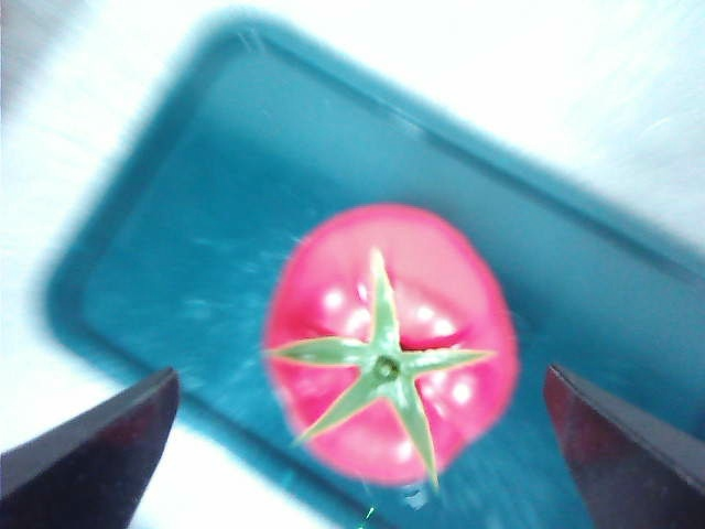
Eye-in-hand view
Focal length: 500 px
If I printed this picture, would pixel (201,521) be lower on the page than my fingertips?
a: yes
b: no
a: yes
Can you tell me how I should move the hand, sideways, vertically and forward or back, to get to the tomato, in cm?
0.7 centimeters to the right / 0.5 centimeters up / 1.0 centimeters forward
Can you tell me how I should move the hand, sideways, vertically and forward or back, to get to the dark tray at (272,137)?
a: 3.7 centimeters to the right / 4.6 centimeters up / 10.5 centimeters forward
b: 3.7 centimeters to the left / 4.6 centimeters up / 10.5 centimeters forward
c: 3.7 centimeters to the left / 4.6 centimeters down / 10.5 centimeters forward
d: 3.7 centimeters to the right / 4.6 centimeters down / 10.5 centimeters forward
b: 3.7 centimeters to the left / 4.6 centimeters up / 10.5 centimeters forward
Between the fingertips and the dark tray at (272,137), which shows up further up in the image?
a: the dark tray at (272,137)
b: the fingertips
a: the dark tray at (272,137)
